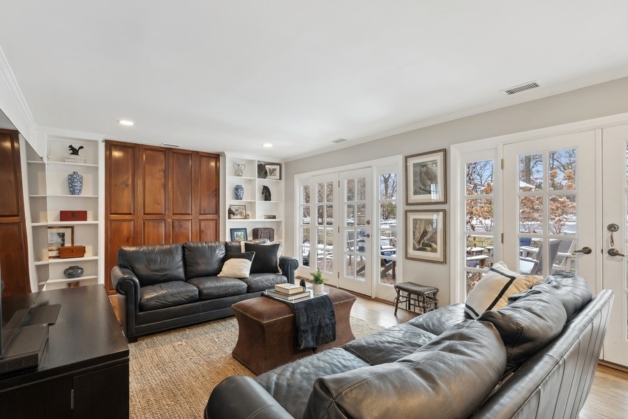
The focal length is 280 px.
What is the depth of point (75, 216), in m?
3.973
